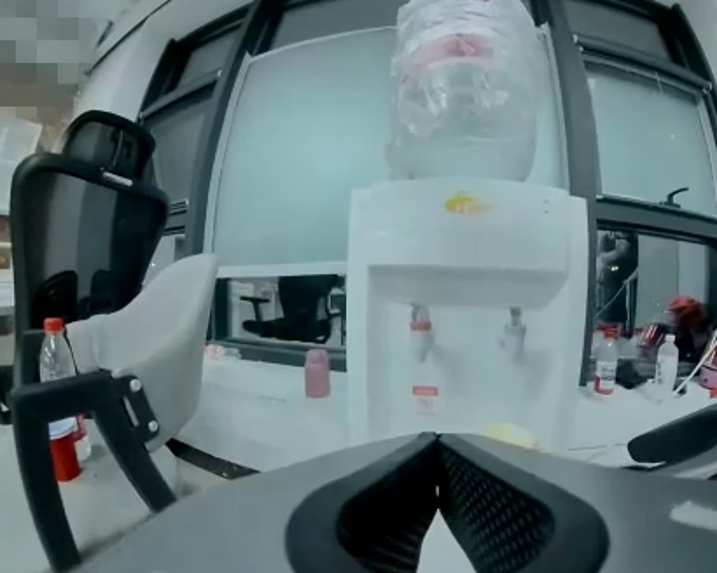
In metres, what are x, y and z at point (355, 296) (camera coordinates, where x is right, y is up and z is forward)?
(-0.004, -0.012, 0.333)

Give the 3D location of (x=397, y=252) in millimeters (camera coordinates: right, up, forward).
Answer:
(46, 41, 314)

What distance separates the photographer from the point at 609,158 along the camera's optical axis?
717 millimetres

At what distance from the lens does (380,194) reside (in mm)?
328

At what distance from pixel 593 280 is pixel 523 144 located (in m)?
0.659

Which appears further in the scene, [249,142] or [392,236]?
[249,142]

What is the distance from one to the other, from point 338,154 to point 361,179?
17.3cm

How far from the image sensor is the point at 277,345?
4.093 ft

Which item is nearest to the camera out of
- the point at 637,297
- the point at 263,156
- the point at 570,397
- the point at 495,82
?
the point at 570,397

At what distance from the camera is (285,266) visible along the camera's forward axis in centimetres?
121.0

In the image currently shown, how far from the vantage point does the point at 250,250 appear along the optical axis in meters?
1.285

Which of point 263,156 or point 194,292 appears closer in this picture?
point 194,292

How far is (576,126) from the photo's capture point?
0.716 meters

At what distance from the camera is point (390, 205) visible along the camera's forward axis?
0.321 m

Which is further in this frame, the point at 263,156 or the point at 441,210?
the point at 263,156

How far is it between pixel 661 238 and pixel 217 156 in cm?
210.0

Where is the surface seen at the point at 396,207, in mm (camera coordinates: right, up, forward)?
(43, 98, 318)

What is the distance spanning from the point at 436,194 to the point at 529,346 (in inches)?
8.84

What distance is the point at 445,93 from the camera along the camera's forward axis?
0.346 meters

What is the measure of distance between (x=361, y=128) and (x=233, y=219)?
751 mm

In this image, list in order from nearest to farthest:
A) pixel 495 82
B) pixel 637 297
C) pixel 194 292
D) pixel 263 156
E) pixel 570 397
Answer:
pixel 570 397 < pixel 495 82 < pixel 194 292 < pixel 637 297 < pixel 263 156

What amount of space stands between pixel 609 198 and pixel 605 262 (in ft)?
0.858

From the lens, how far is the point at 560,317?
10.18 inches
